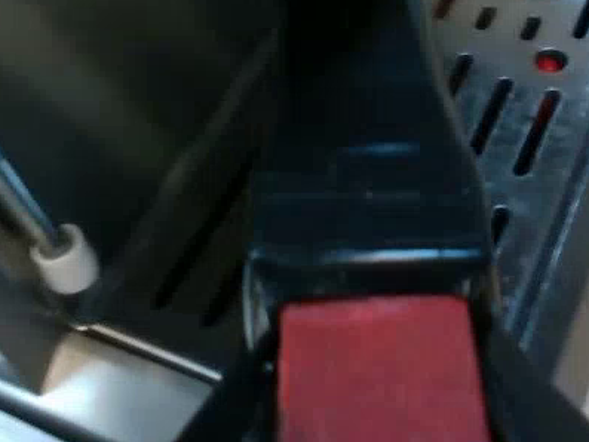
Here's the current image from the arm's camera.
<question>Calculate the distance from point (352,180) to point (370,276). [millimeters]</question>
<answer>12</answer>
<question>From where the camera sits, does point (347,432) lie nearer than point (537,322)?</question>
<answer>Yes</answer>
<question>Which of point (88,39) and point (370,276) is the camera farther from?</question>
<answer>point (88,39)</answer>
<question>What's the z-distance of point (432,171) from the camera, in millimeters?</question>
<answer>97</answer>
<question>Does point (352,180) or point (27,175) sit farther from the camera?</question>
<answer>point (27,175)</answer>
